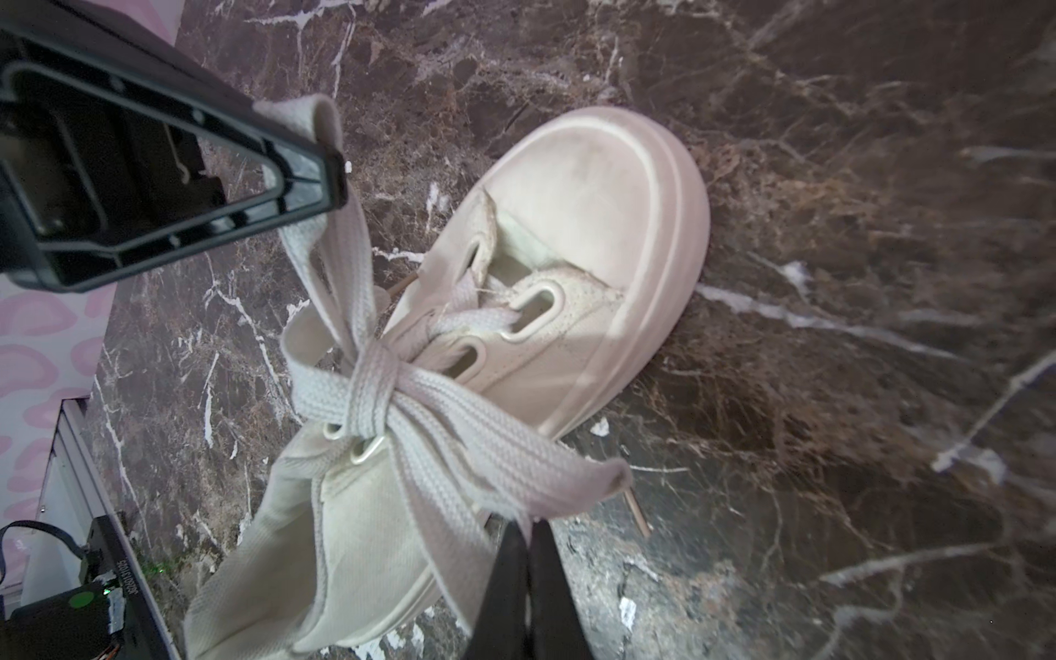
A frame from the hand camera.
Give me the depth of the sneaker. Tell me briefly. Approximately 0.121 metres.
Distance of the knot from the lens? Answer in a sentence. I'd estimate 0.109 metres.
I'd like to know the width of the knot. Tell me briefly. roughly 0.013 metres
